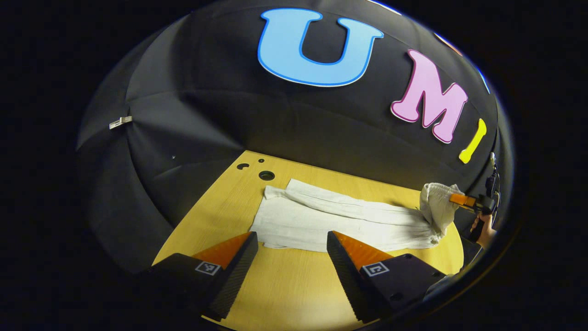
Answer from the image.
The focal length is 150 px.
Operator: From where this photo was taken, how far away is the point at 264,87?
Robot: 34.5 centimeters.
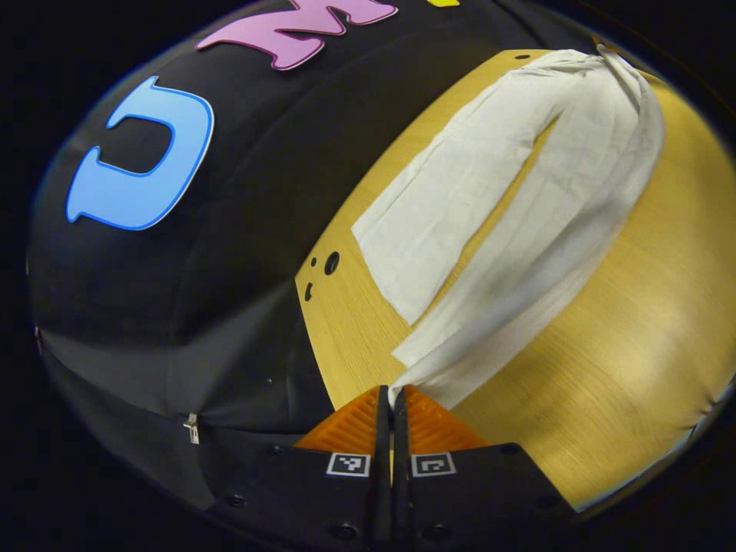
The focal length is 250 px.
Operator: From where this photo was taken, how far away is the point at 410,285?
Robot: 32.2 centimeters.
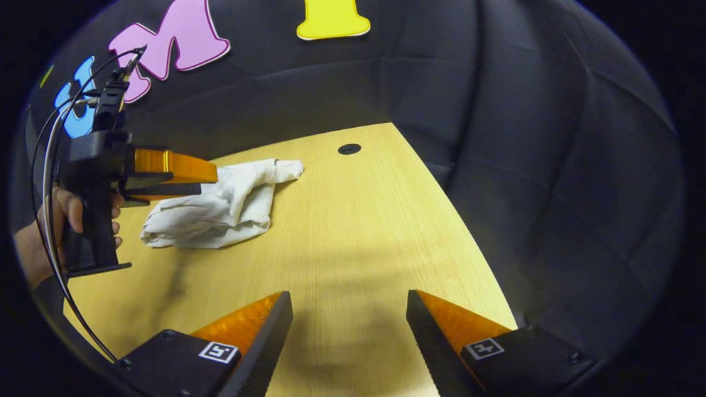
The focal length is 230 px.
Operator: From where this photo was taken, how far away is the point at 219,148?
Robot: 59.4 centimeters.
